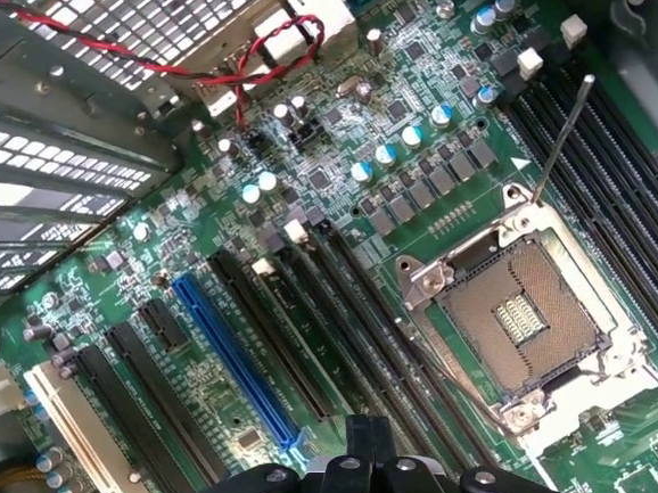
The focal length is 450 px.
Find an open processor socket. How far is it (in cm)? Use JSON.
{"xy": [525, 315], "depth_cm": 19.8}
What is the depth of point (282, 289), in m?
0.189
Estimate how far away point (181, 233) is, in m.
0.212
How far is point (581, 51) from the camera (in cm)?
18.0
